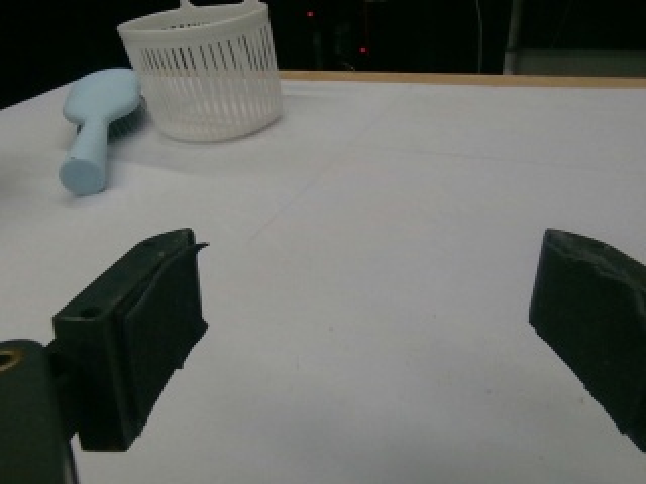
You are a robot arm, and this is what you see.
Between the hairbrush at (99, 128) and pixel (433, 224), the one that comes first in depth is pixel (433, 224).
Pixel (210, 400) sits 17.1 centimetres from the camera.
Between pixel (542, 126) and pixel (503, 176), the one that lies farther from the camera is pixel (542, 126).
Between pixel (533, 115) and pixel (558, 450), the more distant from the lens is pixel (533, 115).
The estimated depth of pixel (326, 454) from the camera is 14.8 centimetres.
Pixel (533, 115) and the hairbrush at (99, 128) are 35.7 centimetres apart.
